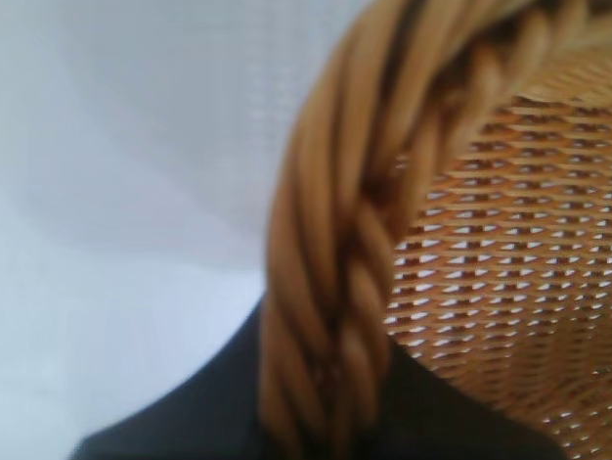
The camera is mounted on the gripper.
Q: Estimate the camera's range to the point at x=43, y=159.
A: Depth: 184 millimetres.
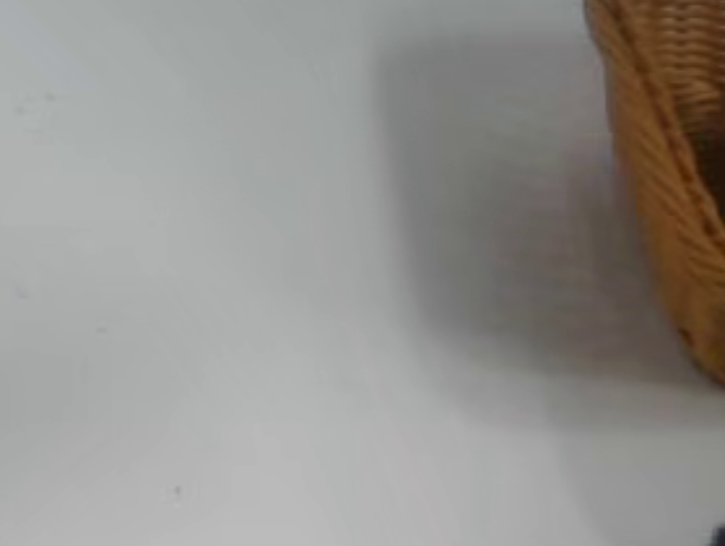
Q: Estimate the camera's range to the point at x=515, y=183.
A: Depth: 518 millimetres.
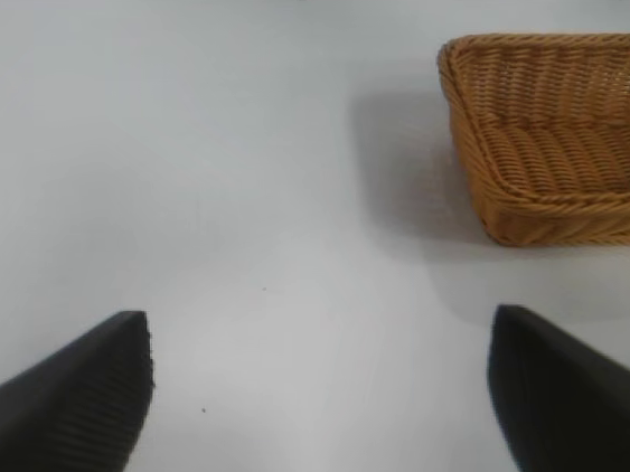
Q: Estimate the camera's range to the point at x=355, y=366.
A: Depth: 375 millimetres.
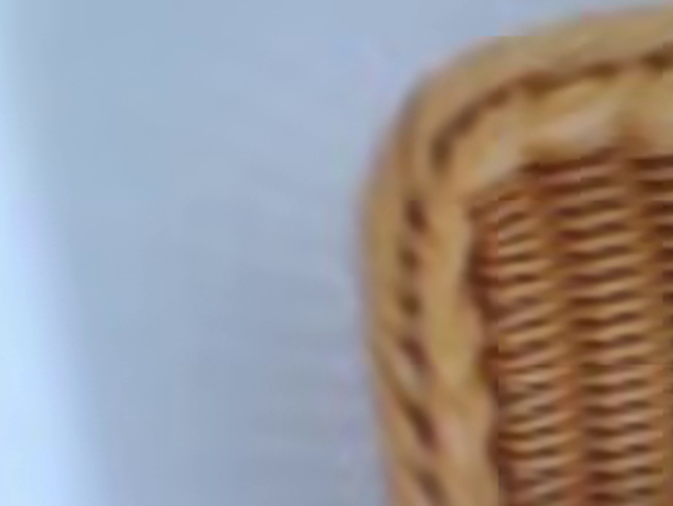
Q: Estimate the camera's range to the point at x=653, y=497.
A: Depth: 313 millimetres.
